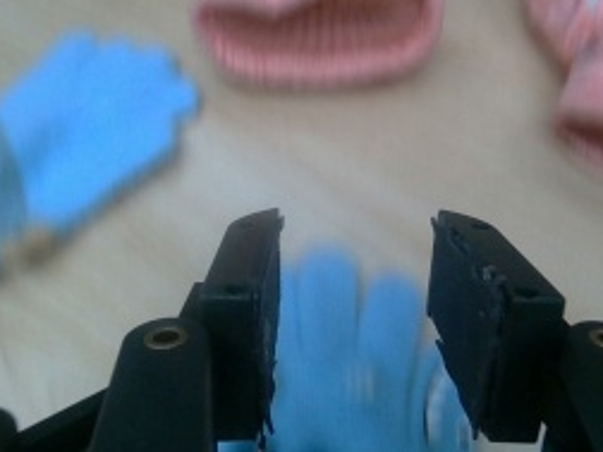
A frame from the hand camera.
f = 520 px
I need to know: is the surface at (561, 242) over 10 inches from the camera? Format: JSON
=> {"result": false}
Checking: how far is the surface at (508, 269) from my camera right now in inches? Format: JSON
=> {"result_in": 3.1}
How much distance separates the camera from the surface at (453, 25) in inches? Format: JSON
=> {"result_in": 9.9}
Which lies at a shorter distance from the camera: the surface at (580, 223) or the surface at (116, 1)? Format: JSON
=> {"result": "surface at (580, 223)"}
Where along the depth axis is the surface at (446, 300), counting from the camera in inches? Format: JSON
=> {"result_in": 3.6}
